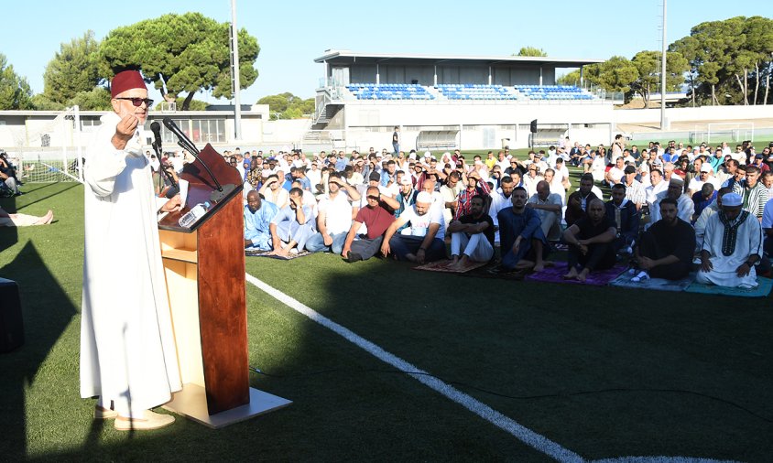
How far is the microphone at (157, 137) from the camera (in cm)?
361.3
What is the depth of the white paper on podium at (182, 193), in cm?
414.8
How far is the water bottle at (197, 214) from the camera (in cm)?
373.2
